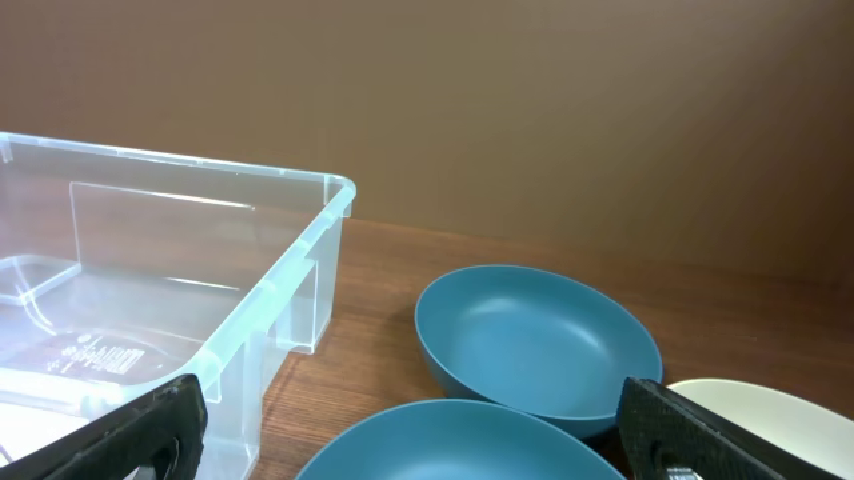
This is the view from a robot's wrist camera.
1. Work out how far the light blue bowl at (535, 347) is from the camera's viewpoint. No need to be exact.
Estimated at 16 in.
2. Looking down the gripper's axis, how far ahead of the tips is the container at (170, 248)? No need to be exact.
It's 13 in.
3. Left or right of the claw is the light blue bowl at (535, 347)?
My answer: right.
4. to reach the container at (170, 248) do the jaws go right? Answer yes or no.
no
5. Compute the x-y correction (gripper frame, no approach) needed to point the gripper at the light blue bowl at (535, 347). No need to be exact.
It's 4 in to the right and 8 in down.
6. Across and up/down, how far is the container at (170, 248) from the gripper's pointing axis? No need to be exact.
The alignment correction needed for the container at (170, 248) in the gripper frame is 10 in to the left and 5 in down.
